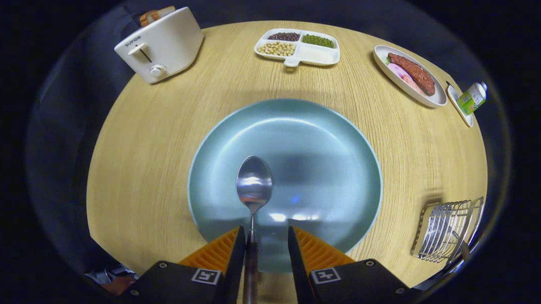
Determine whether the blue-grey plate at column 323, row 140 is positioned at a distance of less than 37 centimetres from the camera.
yes
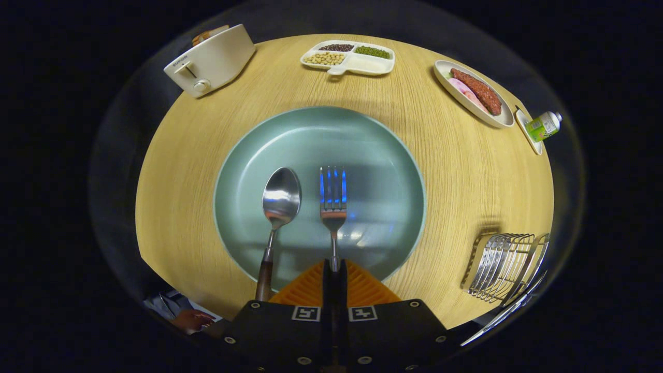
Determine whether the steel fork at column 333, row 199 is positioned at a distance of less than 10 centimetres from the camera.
no
